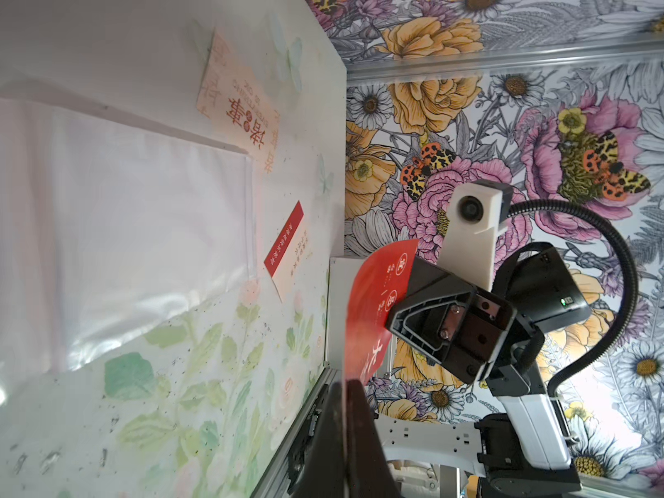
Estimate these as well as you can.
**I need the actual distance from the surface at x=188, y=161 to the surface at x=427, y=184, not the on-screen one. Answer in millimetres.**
645 millimetres

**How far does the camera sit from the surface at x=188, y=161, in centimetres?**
25.3 centimetres

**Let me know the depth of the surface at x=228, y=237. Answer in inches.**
12.2 inches

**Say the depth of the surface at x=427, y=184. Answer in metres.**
0.757 metres

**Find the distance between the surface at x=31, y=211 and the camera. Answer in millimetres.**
157 millimetres

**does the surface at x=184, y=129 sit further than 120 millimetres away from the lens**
Yes

